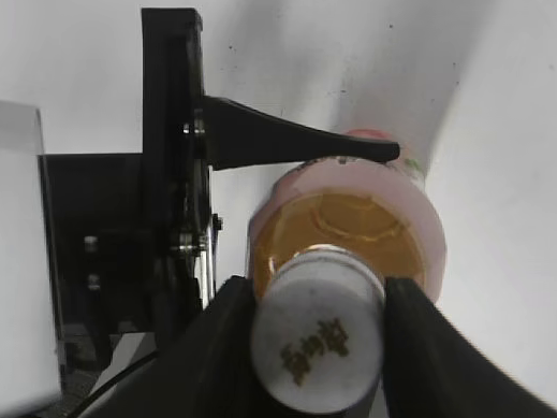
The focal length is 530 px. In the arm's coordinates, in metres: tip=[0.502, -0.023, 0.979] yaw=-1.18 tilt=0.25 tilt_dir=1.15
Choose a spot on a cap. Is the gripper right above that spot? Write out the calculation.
Cap: at (318, 346)
Going straight down, the gripper lands at: (320, 318)
Offset right in the picture ≈ 0.001 m
Offset up in the picture ≈ 0.000 m
Picture right, in the arm's axes = (cos(yaw), sin(yaw)) = (cos(-1.18), sin(-1.18)) = (0.381, -0.925)
Picture up, in the arm's axes = (-sin(yaw), cos(yaw)) = (0.925, 0.381)
Move = offset right · picture right + offset up · picture up = 0.001 · (0.381, -0.925) + 0.000 · (0.925, 0.381) = (0.000, -0.001) m
Goal = tip + move = (0.502, -0.023) + (0.000, -0.001) = (0.502, -0.024) m
Length of the move = √(0.000² + (-0.001)²) = 0.001 m
Lined up (within 0.02 m)? 0.001 < 0.02, so yes
